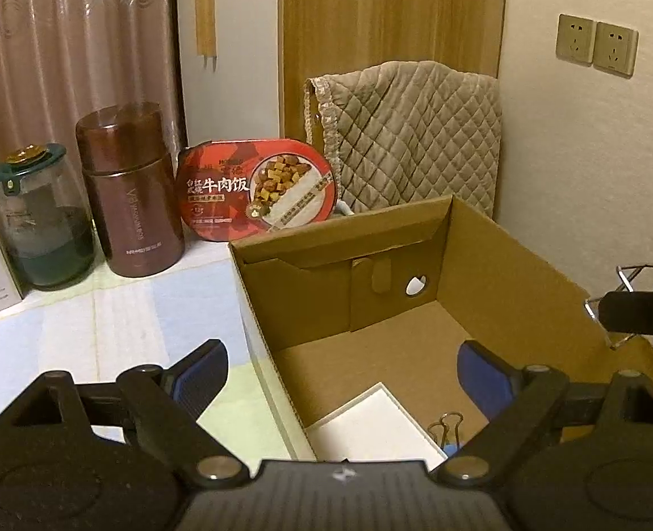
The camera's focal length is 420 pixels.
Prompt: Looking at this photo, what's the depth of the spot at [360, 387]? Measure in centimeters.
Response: 36.4 cm.

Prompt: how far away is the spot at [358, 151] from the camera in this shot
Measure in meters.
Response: 0.642 m.

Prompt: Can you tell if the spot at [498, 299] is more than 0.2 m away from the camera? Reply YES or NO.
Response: YES.

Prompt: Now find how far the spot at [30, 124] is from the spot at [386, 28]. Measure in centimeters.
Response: 112.8 cm.

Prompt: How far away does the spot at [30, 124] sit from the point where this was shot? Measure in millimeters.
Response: 1051 mm.

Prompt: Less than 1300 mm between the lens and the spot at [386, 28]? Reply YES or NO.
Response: YES.

